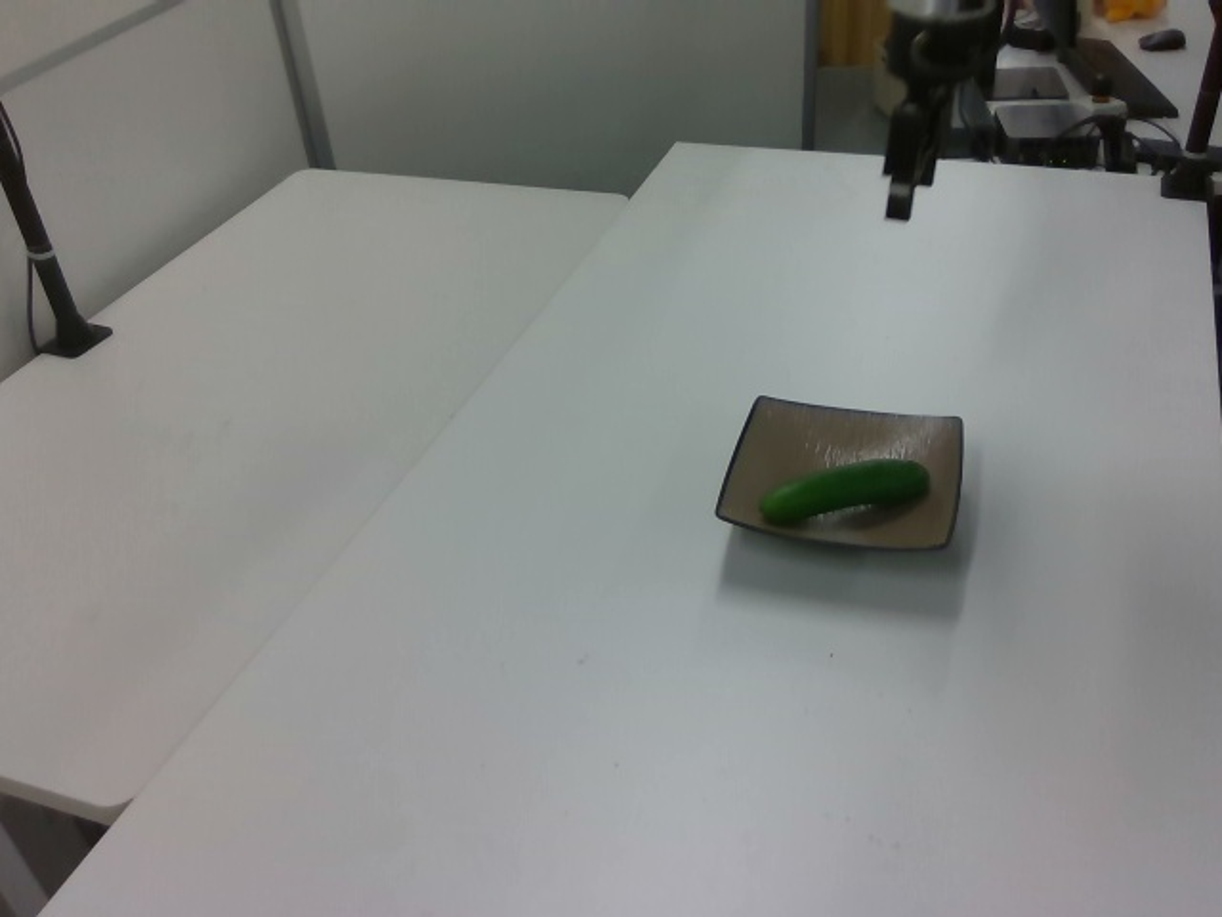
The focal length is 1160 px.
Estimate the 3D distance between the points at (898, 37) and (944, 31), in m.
0.040
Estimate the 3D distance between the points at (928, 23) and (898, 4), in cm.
4.8
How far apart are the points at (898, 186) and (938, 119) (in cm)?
6.4
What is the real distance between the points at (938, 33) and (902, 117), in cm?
7.0
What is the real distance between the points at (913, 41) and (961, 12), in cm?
4.3
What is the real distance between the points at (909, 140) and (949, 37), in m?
0.085
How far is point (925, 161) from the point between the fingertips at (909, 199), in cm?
4.9
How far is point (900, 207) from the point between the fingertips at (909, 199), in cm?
5.6
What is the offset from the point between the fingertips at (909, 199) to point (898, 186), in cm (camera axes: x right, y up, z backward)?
-2.5, -0.2, 6.0
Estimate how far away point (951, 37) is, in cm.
94.4
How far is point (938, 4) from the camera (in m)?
0.926
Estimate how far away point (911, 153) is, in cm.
96.6
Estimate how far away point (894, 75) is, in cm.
98.2
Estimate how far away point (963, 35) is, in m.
0.946
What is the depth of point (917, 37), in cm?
95.2
